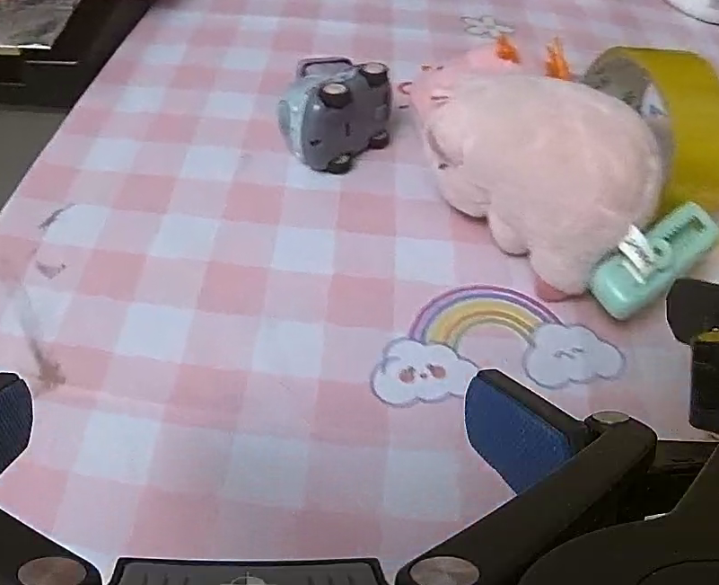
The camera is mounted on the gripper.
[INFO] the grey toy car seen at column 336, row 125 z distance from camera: 31 cm
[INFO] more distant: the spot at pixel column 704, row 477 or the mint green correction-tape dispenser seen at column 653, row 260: The mint green correction-tape dispenser seen at column 653, row 260
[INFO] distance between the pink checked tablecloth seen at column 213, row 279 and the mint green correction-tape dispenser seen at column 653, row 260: 18 cm
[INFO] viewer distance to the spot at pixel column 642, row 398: 25 cm
